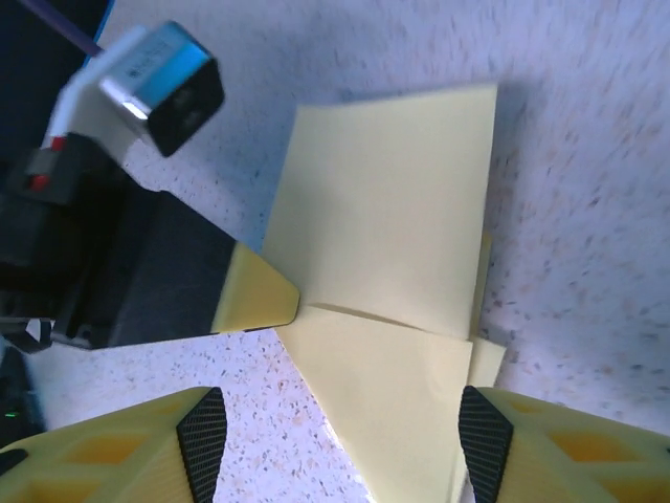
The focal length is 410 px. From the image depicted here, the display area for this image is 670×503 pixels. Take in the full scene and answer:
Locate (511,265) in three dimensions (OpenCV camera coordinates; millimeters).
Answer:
(68, 4, 159)

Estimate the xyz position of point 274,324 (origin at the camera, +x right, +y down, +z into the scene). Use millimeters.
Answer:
(-25, 28, 170)

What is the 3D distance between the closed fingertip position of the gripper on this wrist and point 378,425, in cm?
9.1

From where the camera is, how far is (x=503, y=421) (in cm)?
7.1

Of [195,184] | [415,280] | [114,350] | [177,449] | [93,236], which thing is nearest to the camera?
[177,449]

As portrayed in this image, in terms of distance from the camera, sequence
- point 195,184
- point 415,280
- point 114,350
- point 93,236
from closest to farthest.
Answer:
point 93,236, point 415,280, point 195,184, point 114,350

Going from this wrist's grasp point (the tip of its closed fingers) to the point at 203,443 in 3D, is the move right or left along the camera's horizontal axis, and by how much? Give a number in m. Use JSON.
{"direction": "left", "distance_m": 0.028}

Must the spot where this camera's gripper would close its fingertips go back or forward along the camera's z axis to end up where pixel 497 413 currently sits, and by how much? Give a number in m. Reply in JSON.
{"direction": "back", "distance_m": 0.019}

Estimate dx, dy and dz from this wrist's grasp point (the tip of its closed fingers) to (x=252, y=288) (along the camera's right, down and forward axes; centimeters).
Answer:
(-3.3, -2.2, 6.4)

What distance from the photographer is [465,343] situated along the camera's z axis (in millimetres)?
159

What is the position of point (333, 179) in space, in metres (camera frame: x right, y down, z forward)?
(-0.002, -0.039, 0.210)

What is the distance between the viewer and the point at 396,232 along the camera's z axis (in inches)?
7.25

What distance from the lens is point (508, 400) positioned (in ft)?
0.262

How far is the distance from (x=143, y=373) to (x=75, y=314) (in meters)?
0.169

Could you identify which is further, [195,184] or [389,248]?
[195,184]

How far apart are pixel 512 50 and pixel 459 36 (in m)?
0.030

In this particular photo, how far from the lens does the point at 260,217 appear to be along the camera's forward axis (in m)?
0.253

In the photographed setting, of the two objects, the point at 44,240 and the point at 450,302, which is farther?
the point at 450,302

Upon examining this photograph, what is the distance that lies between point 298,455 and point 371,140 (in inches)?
6.27

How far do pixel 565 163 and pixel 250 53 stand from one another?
23.3 cm

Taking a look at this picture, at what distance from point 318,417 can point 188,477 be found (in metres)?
0.132

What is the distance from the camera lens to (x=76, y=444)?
0.066m

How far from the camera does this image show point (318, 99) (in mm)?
243

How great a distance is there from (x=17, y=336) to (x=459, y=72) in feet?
0.689

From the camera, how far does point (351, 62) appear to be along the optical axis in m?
0.233

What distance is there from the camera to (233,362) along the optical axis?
241 millimetres

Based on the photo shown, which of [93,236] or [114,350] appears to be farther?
[114,350]
